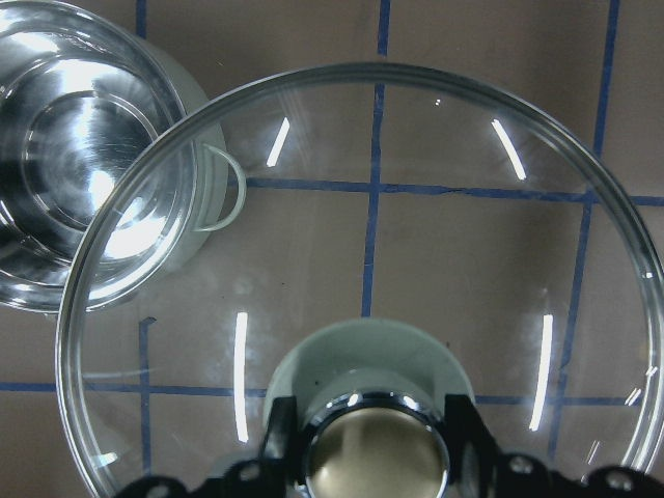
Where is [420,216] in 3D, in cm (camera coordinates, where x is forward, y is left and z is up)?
(52.2, -9.4, 3.5)

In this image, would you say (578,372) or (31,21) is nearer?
(31,21)

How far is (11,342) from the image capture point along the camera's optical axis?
528 millimetres

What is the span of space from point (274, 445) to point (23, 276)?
0.376 meters

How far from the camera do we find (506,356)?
55.2 centimetres

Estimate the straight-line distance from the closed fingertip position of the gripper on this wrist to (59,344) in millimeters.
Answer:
127

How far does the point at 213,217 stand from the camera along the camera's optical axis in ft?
1.480

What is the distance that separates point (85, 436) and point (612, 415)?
57.5 cm

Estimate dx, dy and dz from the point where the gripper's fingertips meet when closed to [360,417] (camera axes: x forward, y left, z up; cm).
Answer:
(-2.9, 0.5, 1.2)

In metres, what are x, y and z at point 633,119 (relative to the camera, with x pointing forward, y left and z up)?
(0.513, -0.319, 0.138)

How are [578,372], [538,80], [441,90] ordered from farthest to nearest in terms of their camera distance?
1. [578,372]
2. [538,80]
3. [441,90]

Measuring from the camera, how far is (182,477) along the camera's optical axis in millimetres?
500

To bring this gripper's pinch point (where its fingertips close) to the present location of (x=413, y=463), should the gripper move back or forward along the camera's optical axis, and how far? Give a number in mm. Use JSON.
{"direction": "back", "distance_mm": 30}

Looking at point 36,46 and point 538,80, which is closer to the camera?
point 36,46

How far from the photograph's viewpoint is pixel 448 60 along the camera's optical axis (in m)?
0.497

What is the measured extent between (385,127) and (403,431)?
1.364 feet

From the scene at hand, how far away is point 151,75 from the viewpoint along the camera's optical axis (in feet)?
1.217

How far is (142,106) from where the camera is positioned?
45.4 cm

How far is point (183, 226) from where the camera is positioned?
38.7 cm

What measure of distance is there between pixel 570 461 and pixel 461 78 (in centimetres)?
55.3

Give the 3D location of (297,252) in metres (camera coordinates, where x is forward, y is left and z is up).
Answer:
(0.524, 0.040, -0.004)

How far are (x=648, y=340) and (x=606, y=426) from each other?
0.447 m

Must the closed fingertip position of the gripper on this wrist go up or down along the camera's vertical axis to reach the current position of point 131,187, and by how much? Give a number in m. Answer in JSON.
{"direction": "up", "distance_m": 0.082}

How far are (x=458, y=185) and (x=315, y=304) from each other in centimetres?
20.2

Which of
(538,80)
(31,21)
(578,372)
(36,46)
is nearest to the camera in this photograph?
(31,21)

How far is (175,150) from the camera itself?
0.634 feet
